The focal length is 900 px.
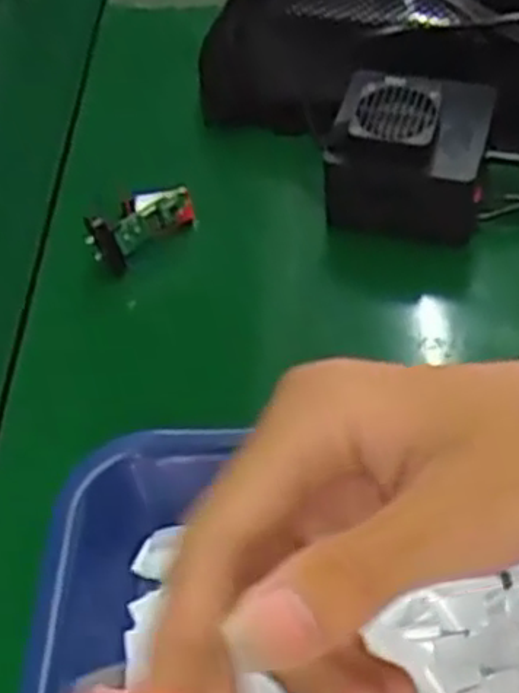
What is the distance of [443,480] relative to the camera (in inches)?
7.68

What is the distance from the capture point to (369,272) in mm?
491

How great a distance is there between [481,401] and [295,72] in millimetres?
332

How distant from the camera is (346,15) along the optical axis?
51.2cm

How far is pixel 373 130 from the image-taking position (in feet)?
1.45

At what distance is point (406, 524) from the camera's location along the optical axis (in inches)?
7.36

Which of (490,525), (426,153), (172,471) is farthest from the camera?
(426,153)

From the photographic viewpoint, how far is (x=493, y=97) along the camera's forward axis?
467 millimetres

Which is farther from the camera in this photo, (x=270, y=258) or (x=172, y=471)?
(x=270, y=258)

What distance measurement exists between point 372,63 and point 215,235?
0.441ft

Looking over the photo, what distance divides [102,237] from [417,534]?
0.31 m

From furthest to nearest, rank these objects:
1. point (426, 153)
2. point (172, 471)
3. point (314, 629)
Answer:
point (426, 153), point (172, 471), point (314, 629)

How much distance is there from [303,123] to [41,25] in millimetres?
241

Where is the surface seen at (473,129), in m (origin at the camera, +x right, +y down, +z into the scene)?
(0.107, -0.108, 0.456)

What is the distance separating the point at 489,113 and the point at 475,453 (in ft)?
1.01

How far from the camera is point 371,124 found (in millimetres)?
444

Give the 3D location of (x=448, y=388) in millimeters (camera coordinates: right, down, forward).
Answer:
(45, 10, 210)

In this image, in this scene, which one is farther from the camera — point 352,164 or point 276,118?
point 276,118

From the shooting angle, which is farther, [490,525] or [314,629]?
[490,525]

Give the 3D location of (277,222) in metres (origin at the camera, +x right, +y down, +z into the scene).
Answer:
(0.012, -0.073, 0.547)

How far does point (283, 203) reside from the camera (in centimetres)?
54.3

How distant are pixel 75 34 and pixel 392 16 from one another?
267 millimetres

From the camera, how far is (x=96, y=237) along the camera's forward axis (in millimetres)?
465
